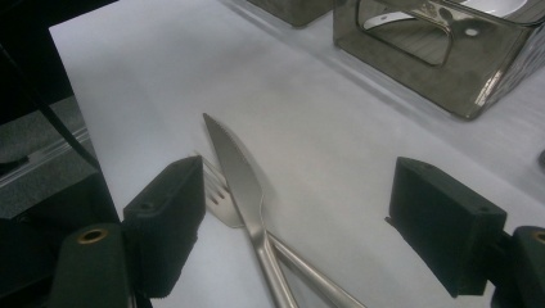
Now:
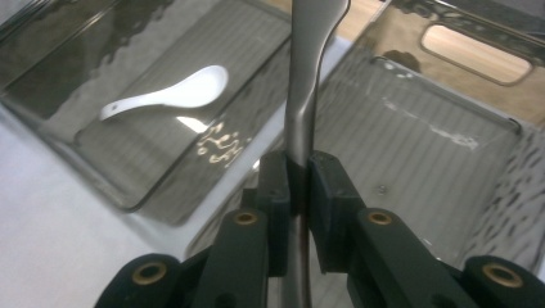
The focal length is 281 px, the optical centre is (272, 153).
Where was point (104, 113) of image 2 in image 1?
[372, 22]
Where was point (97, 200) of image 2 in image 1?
[362, 90]
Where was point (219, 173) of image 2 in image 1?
[524, 77]
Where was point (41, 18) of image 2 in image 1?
out of view
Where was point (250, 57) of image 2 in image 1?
out of view
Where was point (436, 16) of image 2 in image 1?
out of view
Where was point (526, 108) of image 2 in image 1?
out of view
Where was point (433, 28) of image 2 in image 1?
out of view
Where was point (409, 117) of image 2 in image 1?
out of view
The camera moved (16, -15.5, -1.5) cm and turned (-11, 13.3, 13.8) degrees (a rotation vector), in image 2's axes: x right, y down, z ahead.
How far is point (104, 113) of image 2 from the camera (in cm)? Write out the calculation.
In image 1: (372, 22)
Lens distortion: small
With the camera's turn undone = (372, 22) rotated by (11, -13.3, -13.8) degrees = (268, -58)
Disparity in y = -58 − 113 = -171 px
Pixels from centre = -58 − 153 = -211 px
Depth = (focal length × move down − pixels from centre × move ahead) ÷ disparity = (281 × (-15.5) − (-211) × (-1.5)) ÷ (-171) = (-4355.5 − 316.5) ÷ (-171) = -4672 ÷ (-171) = 27.3 cm
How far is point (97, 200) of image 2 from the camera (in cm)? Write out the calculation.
In image 1: (362, 90)
Lens distortion: small
With the camera's turn undone = (362, 90) rotated by (11, -13.3, -13.8) degrees = (274, 21)
Disparity in y = 21 − 200 = -179 px
Pixels from centre = 21 − 153 = -132 px
Depth = (focal length × move down − pixels from centre × move ahead) ÷ disparity = (281 × (-15.5) − (-132) × (-1.5)) ÷ (-179) = (-4355.5 − 198) ÷ (-179) = -4553.5 ÷ (-179) = 25.4 cm
